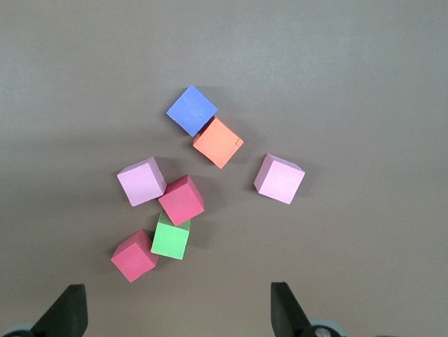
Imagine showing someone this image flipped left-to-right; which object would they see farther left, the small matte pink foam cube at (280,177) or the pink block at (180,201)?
The small matte pink foam cube
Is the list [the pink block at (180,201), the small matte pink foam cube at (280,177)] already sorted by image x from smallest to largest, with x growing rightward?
Yes
